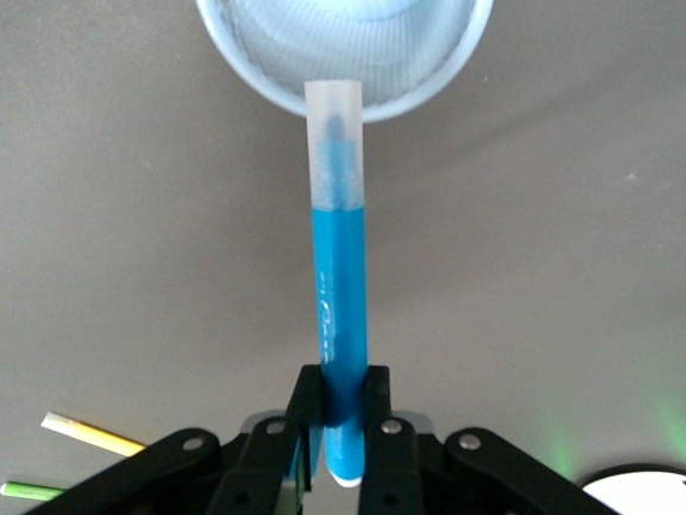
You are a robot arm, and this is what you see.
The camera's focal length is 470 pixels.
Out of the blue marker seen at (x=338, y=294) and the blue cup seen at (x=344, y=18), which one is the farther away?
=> blue cup
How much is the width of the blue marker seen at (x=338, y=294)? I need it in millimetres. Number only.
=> 15
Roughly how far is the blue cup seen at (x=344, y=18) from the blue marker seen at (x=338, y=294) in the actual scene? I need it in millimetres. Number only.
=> 151
